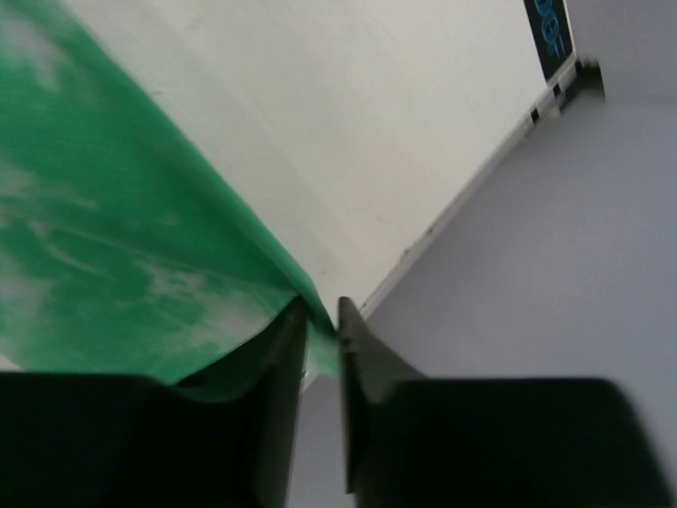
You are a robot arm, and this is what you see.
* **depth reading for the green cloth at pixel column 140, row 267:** 7 inches.
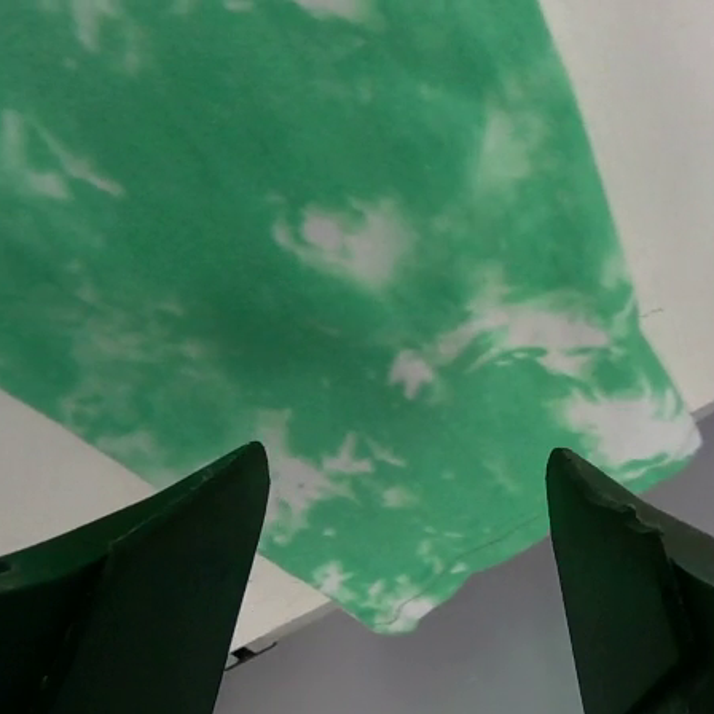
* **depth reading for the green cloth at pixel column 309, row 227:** 6 inches.
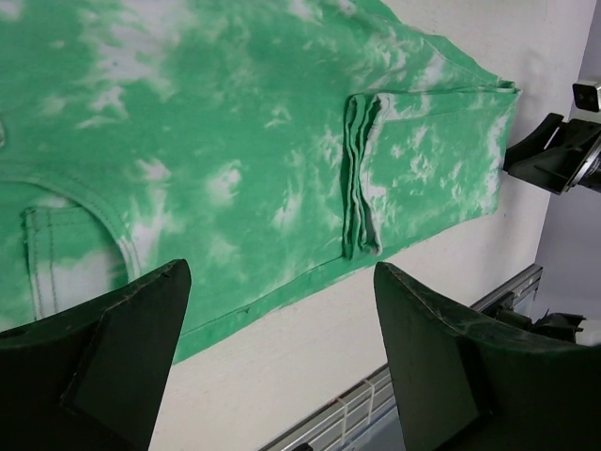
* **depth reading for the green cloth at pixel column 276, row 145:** 10 inches.
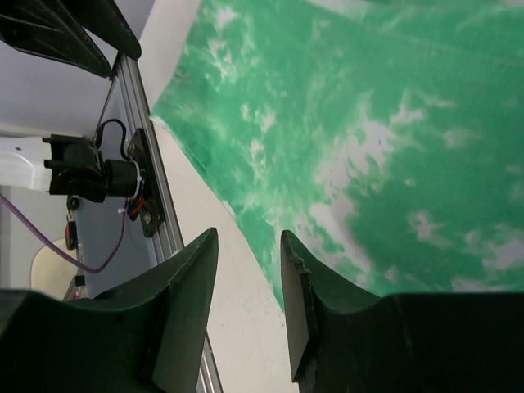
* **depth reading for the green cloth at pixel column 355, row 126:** 7 inches.
